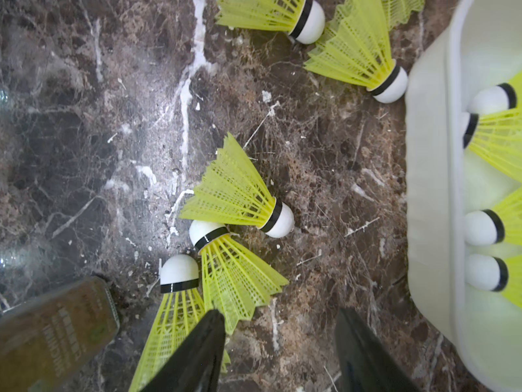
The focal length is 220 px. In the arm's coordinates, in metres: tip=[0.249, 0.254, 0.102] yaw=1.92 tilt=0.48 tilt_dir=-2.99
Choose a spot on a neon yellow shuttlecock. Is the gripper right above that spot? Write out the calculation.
Neon yellow shuttlecock: pixel (241, 281)
Going straight down, the gripper lands at: (273, 274)
Error right in the picture ≈ -0.021 m
Error up in the picture ≈ -0.002 m
Picture right, in the arm's axes = (cos(yaw), sin(yaw)) = (cos(1.92), sin(1.92)) = (-0.342, 0.940)
Picture up, in the arm's axes = (-sin(yaw), cos(yaw)) = (-0.940, -0.342)
Move = error right * picture right + error up * picture up = -0.021 * (-0.342, 0.940) + (-0.002) * (-0.940, -0.342) = (0.009, -0.019) m
Target = tip + move = (0.249, 0.254) + (0.009, -0.019) = (0.258, 0.235) m
Distance to move = sqrt(0.009^2 + (-0.019)^2) = 0.021 m
Lined up (within 0.02 m)? 0.021 >= 0.02, so no
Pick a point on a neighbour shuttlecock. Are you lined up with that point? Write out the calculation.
Neighbour shuttlecock: pixel (521, 276)
Going straight down, the gripper lands at: (273, 274)
Error right in the picture ≈ 0.192 m
Error up in the picture ≈ -0.007 m
Picture right, in the arm's axes = (cos(yaw), sin(yaw)) = (cos(1.92), sin(1.92)) = (-0.342, 0.940)
Picture up, in the arm's axes = (-sin(yaw), cos(yaw)) = (-0.940, -0.342)
Move = error right * picture right + error up * picture up = 0.192 * (-0.342, 0.940) + (-0.007) * (-0.940, -0.342) = (-0.059, 0.183) m
Target = tip + move = (0.249, 0.254) + (-0.059, 0.183) = (0.190, 0.437) m
Distance to move = sqrt((-0.059)^2 + 0.183^2) = 0.192 m
Lined up (within 0.02 m)? 0.192 >= 0.02, so no
